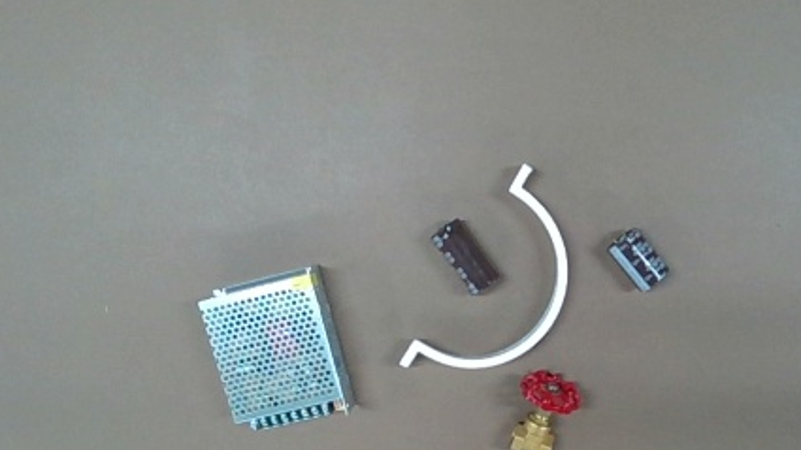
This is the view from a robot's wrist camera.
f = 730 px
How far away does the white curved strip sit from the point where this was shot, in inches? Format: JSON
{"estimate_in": 23.6}

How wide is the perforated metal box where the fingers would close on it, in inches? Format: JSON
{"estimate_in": 4.2}

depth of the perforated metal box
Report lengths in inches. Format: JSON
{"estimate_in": 24.2}

